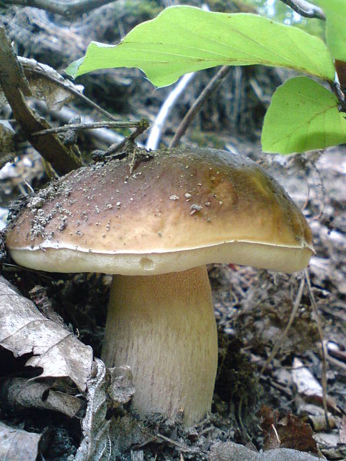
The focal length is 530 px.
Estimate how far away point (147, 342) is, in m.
0.220
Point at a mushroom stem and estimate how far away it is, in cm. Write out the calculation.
Pixel: (165, 341)
Edge pixels: (151, 275), (186, 425)
Span in the image = sqrt((186 - 151)^2 + (425 - 275)^2) = 154 px
True span: about 6.5 cm
Depth = focal length * true span / span in the image = 530 * 6.5 / 154 = 22.4 cm
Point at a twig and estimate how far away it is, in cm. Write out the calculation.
Pixel: (322, 348)
Edge pixels: (306, 269), (329, 428)
Span in the image = sqrt((329 - 306)^2 + (428 - 269)^2) = 161 px
True span: about 8.4 cm
Depth = focal length * true span / span in the image = 530 * 8.4 / 161 = 27.7 cm
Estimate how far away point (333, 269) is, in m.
0.369
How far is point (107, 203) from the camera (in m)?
0.196
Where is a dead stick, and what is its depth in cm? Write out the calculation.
Pixel: (199, 103)
Edge pixels: (169, 146), (226, 66)
Span in the image = sqrt((226 - 169)^2 + (146 - 66)^2) = 98 px
True span: about 5.5 cm
Depth = focal length * true span / span in the image = 530 * 5.5 / 98 = 29.7 cm
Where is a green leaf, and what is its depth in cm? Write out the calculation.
Pixel: (208, 45)
Edge pixels: (66, 71), (325, 45)
Span in the image = sqrt((325 - 66)^2 + (71 - 45)^2) = 260 px
True span: about 8.8 cm
Depth = focal length * true span / span in the image = 530 * 8.8 / 260 = 17.9 cm
